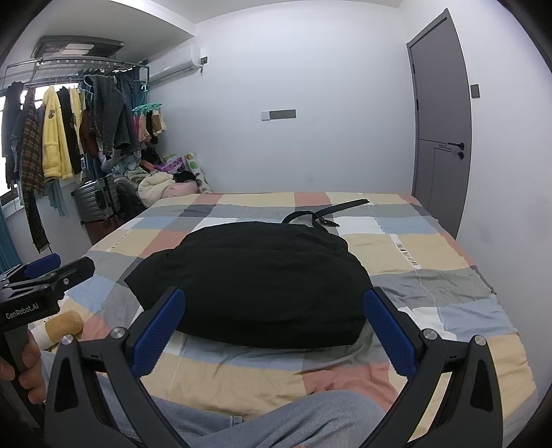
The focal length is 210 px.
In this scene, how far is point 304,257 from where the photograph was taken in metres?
0.424

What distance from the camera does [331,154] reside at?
194.8cm

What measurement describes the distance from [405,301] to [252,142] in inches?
79.10

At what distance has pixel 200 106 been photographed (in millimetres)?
1948

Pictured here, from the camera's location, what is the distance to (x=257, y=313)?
34.5 centimetres

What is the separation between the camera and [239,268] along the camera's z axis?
0.402 meters

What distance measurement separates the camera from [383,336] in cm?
8.5

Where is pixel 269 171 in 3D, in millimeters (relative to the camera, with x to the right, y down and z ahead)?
(-47, -597, 2150)

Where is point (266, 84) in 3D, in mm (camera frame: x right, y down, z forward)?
(-72, -1435, 1751)

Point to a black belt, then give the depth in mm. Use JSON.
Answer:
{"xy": [324, 212], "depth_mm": 939}

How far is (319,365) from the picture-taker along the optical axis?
32.4cm

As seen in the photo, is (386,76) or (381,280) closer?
(381,280)

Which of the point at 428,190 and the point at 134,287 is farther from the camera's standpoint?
the point at 428,190

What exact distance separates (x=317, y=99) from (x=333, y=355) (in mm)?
2058

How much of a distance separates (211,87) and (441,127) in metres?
2.233

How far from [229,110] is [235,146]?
15.93 inches

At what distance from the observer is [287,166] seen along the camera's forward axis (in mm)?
2095

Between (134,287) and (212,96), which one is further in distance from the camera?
(212,96)
